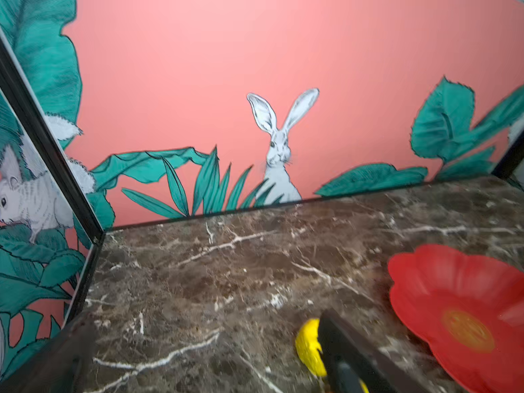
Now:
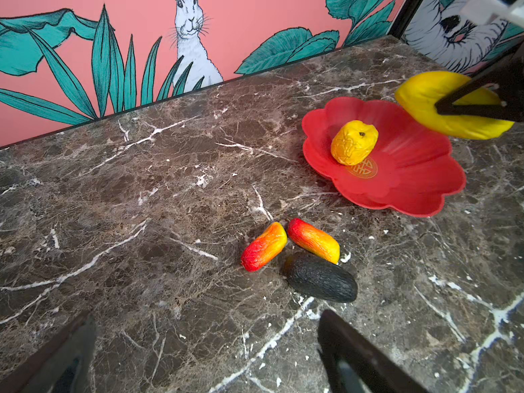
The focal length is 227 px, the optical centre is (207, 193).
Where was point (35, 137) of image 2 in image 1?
[141, 224]
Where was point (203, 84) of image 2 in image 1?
[282, 200]
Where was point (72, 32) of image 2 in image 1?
[189, 160]
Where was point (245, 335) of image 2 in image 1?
out of view
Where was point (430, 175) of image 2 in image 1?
out of view
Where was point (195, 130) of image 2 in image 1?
[272, 245]
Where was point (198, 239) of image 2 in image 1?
[268, 367]
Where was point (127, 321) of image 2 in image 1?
out of view
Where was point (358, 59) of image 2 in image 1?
[453, 199]
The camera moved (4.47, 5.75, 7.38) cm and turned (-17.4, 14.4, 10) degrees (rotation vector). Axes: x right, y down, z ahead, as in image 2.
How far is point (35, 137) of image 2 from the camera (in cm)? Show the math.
In image 1: (141, 224)
Lens distortion: small
Without the rotation = (141, 224) rotated by (17.4, -14.4, -10) degrees = (74, 172)
Disparity in x = 74 − 35 = 39 px
Pixels from centre = 74 − 207 = -133 px
Depth = (focal length × move right − pixels from centre × move ahead) ÷ disparity = (227 × 4.47 − (-133) × 7.38) ÷ 39 = (1014.69 − (-981.54)) ÷ 39 = 1996.23 ÷ 39 = 51.2 cm
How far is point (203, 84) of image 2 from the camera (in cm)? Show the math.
In image 1: (282, 200)
Lens distortion: small, but non-square pixels can throw off triangulation
Estimated depth ≈ 59.0 cm
